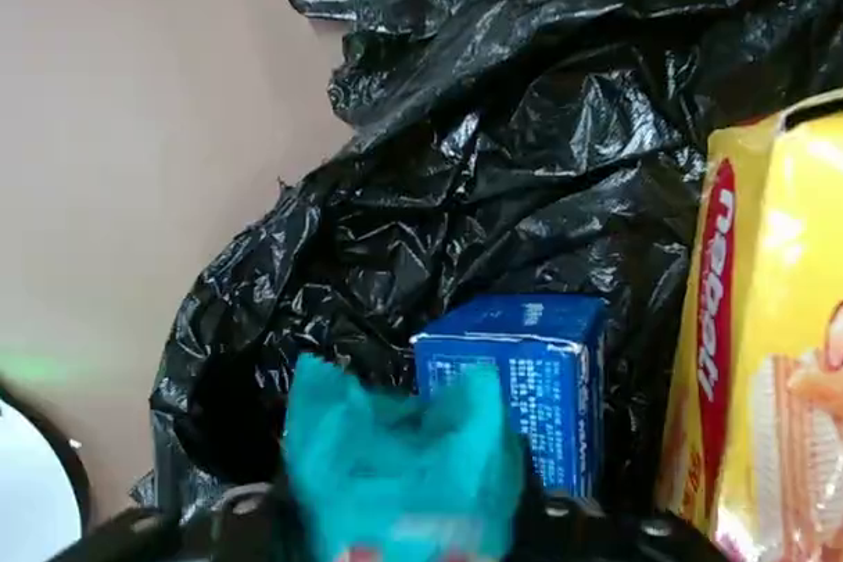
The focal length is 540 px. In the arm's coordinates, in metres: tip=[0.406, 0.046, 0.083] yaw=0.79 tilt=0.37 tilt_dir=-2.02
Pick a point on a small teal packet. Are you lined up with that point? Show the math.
Small teal packet: at (395, 478)
Spot straight below the gripper: (417, 456)
Error right in the image ≈ 0.011 m, after correcting for the viewing angle (in raw pixels, the point is left of the landing spot)
Error up in the image ≈ 0.018 m, after correcting for the viewing angle (in raw pixels, the point is below the landing spot)
Image right, in the arm's axes = (cos(yaw), sin(yaw)) = (cos(0.79), sin(0.79)) = (0.704, 0.710)
Image up, in the arm's axes = (-sin(yaw), cos(yaw)) = (-0.710, 0.704)
Move = error right × image right + error up × image up = 0.011 × (0.704, 0.710) + 0.018 × (-0.710, 0.704) = (-0.005, 0.020) m
New position = tip + move = (0.406, 0.046) + (-0.005, 0.020) = (0.401, 0.066) m
Length of the move = √((-0.005)² + 0.020²) = 0.021 m
Lined up (within 0.02 m)? 0.021 ≥ 0.02, so no
